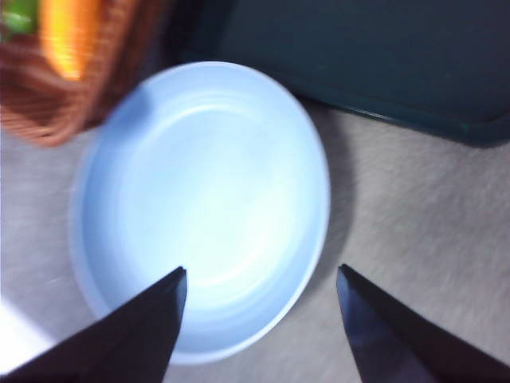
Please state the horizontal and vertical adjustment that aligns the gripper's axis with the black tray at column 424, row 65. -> Right 3.9 in; up 2.5 in
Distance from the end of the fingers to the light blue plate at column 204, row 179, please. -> Approx. 6.4 in
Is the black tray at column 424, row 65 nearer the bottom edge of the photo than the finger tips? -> No
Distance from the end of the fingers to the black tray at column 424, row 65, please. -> Approx. 6.9 in
